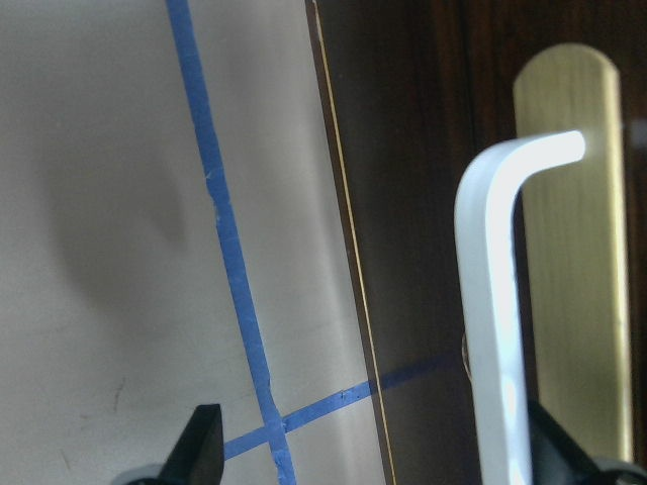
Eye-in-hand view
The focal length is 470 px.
(1) At which pixel can you see the silver bent handle, and how far away, in millimetres? If it isn't there, say "not visible".
Solution: column 495, row 304, 116 mm
(2) From this vantage point, how far off is the surface at column 197, row 155, in millimetres?
Solution: 231
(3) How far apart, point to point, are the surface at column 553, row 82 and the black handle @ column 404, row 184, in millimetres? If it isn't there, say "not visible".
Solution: not visible
